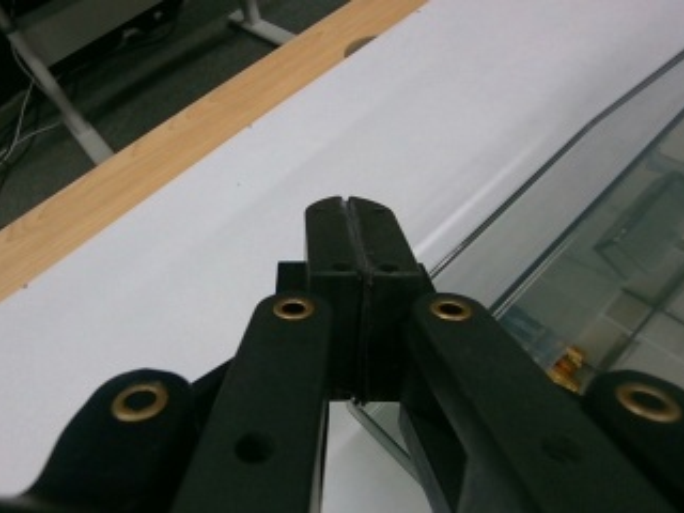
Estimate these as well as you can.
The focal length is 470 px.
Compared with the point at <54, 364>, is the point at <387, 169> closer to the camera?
No
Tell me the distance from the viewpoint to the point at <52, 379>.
About 25.8 cm
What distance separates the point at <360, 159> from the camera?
About 32.8 cm
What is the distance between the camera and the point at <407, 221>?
About 29.1 cm
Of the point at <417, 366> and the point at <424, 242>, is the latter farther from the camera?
Yes
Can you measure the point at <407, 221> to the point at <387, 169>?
About 4.8 cm
